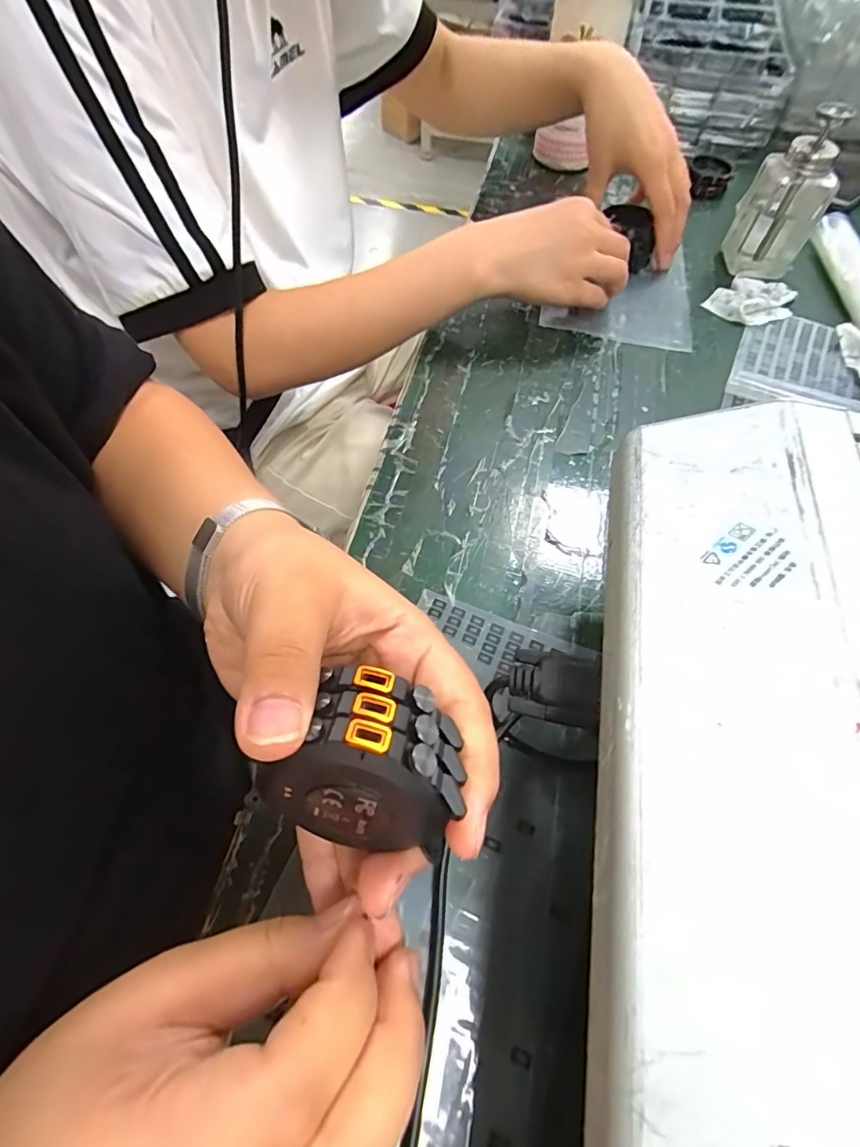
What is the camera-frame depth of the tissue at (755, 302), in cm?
45.9
